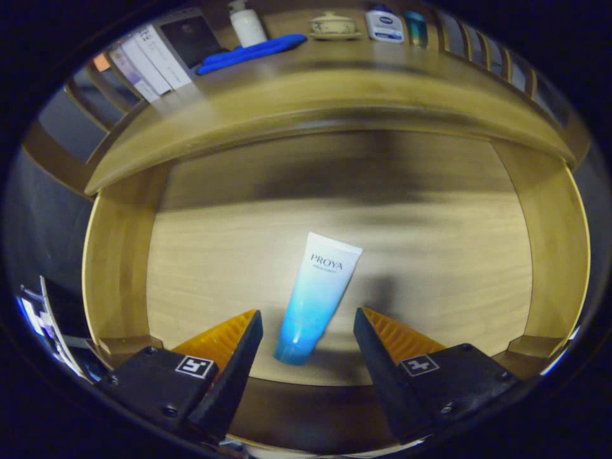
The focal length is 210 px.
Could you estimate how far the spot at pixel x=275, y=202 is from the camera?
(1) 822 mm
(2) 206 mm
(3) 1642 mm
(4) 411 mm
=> 2
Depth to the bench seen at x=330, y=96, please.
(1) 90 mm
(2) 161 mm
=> 1
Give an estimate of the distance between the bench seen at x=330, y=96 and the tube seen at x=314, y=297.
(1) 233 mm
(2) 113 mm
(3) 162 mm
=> 3
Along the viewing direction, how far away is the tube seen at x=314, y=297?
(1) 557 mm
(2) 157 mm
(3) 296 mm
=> 2
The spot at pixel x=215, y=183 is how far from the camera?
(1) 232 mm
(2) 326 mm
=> 1
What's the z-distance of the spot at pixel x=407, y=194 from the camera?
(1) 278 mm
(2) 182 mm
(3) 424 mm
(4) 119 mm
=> 2
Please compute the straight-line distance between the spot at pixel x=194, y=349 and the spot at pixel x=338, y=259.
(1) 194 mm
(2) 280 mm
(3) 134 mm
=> 3
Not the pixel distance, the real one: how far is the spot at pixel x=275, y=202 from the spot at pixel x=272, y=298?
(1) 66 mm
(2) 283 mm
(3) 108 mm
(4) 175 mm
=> 3
